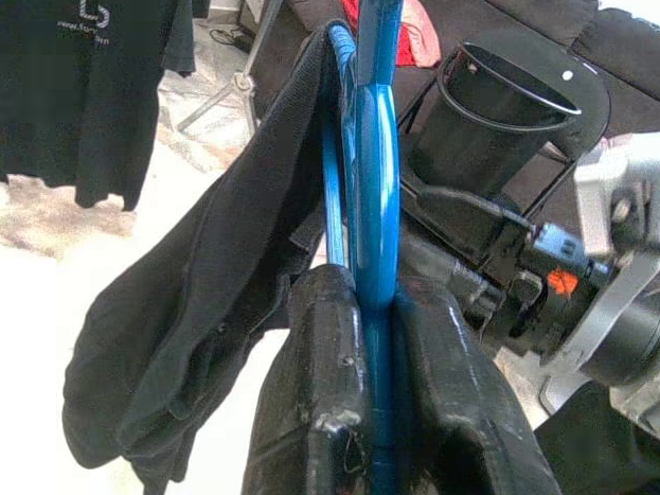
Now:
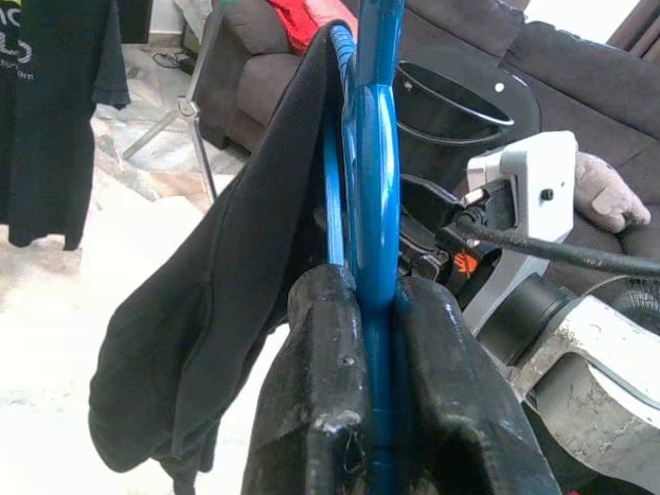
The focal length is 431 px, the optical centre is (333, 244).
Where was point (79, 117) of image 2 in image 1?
[147, 82]
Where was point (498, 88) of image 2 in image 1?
[566, 76]
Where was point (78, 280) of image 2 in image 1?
[130, 241]
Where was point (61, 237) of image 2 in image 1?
[120, 200]
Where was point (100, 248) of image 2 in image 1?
[153, 214]
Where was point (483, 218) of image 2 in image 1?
moved
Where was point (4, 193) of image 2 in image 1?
[73, 153]
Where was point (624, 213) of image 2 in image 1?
out of view
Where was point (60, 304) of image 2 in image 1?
[115, 264]
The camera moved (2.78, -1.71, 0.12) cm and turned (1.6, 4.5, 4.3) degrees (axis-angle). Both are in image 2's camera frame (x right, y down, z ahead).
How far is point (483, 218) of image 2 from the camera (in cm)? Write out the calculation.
Match in image 1: it moved, so can't triangulate
Depth ≈ 16.0 cm
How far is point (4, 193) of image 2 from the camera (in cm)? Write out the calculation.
Match in image 1: (73, 153)
Lens distortion: small
Corrected for the turn = (73, 153) rotated by (-1.6, -4.5, -4.3) degrees = (20, 183)
Disparity in x = 20 − 4 = 16 px
Pixels from centre = 20 − 333 = -313 px
Depth = (focal length × move right − pixels from centre × move ahead) ÷ disparity = (431 × 2.78 − (-313) × 0.12) ÷ 16 = (1198.18 − (-37.56)) ÷ 16 = 1235.74 ÷ 16 = 77.2 cm
